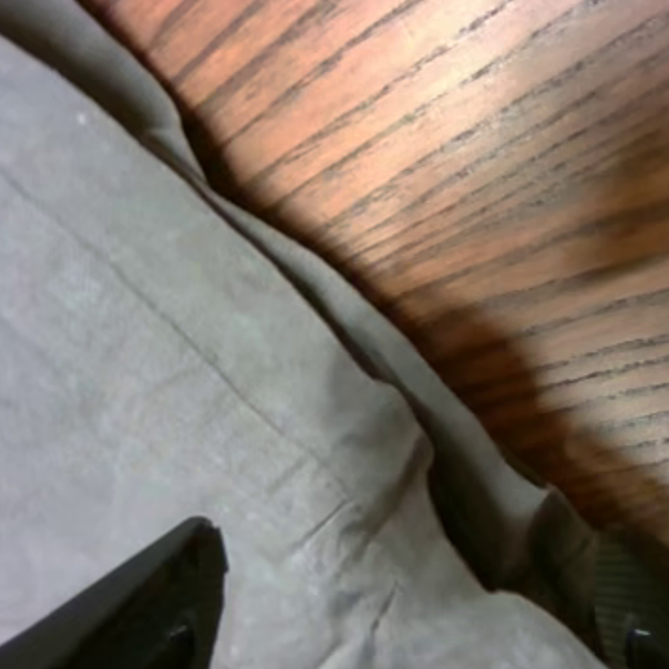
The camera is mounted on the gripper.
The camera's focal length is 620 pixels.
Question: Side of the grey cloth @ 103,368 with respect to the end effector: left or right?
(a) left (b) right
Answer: a

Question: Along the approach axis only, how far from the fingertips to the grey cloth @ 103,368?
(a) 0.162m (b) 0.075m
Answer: b

